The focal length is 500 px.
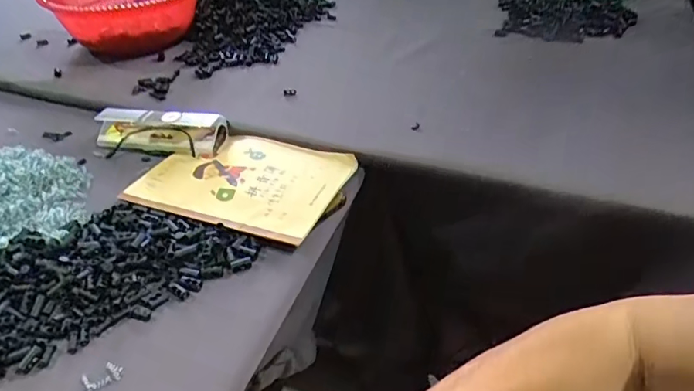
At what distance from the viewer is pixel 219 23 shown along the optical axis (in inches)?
31.41

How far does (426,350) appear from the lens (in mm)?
774

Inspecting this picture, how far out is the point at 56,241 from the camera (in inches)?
17.93

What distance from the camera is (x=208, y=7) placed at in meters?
0.818

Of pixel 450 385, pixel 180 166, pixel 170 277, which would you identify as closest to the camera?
pixel 450 385

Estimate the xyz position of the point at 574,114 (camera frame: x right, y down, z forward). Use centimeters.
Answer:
(44.9, -15.9, 98.9)

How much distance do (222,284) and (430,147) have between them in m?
0.872

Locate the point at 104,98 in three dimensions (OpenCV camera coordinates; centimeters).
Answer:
(-32.2, -12.9, 66.5)

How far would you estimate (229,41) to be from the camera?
0.769 metres

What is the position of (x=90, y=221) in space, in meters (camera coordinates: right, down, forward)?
(-0.251, 0.025, 0.491)

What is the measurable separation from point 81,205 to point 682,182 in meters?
1.223

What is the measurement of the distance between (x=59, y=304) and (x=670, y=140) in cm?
117.9

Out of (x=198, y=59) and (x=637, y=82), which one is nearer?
(x=198, y=59)

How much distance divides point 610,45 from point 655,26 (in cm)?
16.4

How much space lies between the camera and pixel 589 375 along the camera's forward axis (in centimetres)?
31.9

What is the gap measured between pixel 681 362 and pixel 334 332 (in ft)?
1.983

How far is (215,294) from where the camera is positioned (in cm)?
42.6

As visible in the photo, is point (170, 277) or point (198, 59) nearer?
point (170, 277)

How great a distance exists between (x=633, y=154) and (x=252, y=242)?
0.948 metres

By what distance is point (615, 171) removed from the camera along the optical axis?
109.3cm

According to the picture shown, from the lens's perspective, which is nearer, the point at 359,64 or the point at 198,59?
the point at 198,59

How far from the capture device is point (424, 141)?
1.211 m

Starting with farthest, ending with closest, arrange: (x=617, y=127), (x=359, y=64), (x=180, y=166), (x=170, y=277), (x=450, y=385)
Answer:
(x=617, y=127)
(x=359, y=64)
(x=180, y=166)
(x=170, y=277)
(x=450, y=385)
